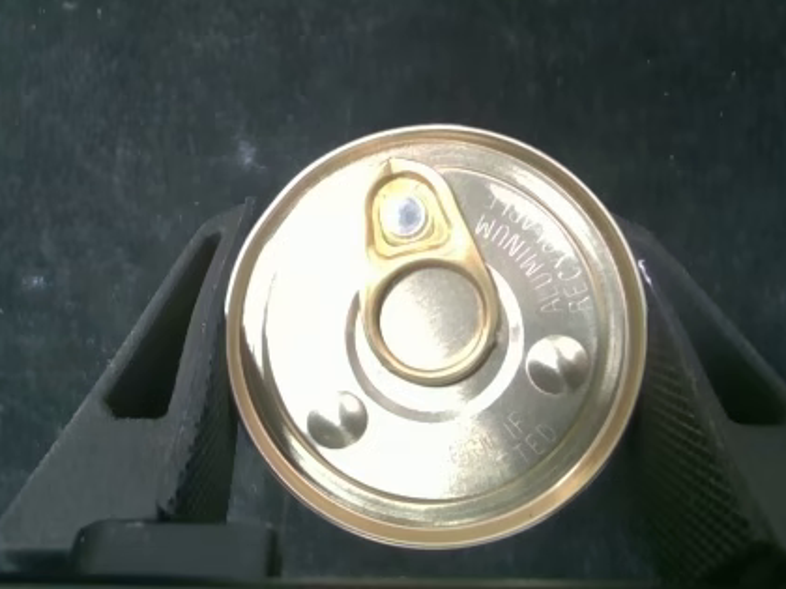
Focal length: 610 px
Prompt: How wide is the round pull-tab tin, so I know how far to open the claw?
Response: Probably around 6.5 cm.

